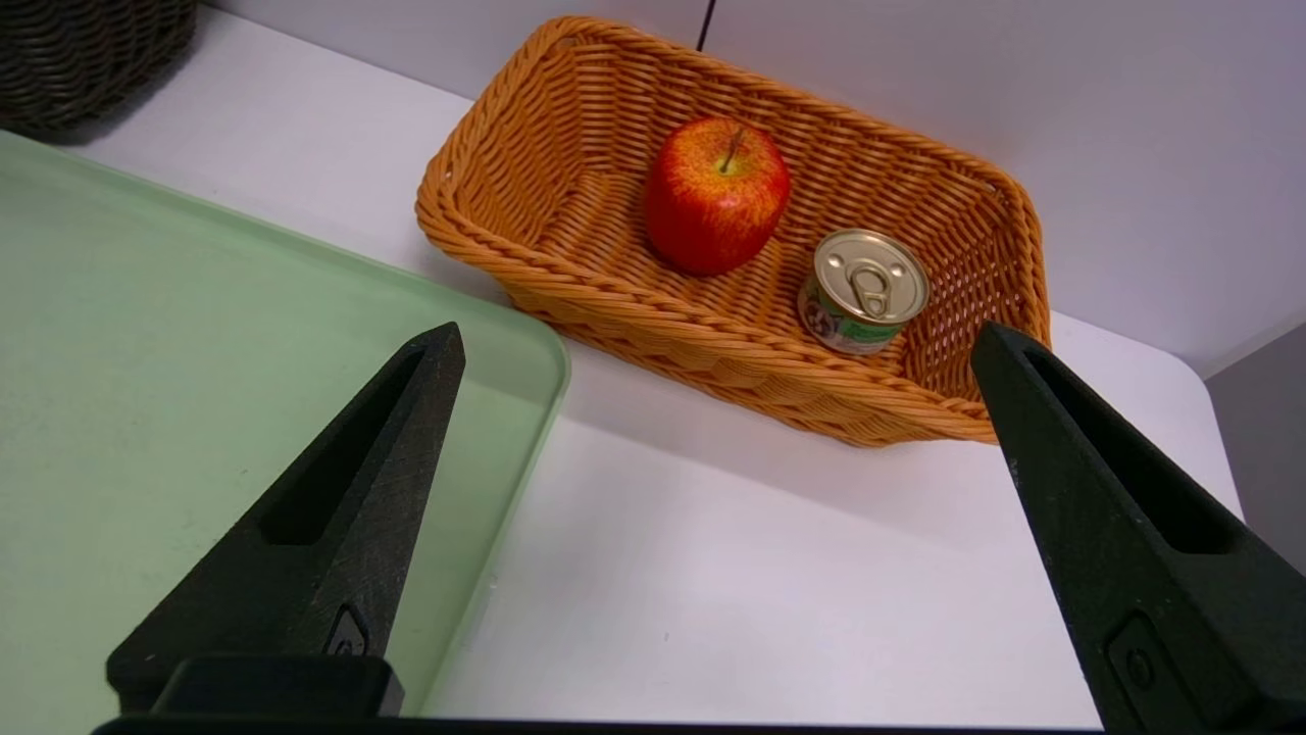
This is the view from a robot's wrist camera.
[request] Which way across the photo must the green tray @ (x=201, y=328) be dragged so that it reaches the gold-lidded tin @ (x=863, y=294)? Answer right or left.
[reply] right
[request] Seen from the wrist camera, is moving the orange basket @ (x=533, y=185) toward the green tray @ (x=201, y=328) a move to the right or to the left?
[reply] left
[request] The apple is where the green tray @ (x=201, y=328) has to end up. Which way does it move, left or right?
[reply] right
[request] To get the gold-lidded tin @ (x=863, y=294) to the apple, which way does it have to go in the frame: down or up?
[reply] up
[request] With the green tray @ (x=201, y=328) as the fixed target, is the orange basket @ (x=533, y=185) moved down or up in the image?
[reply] down
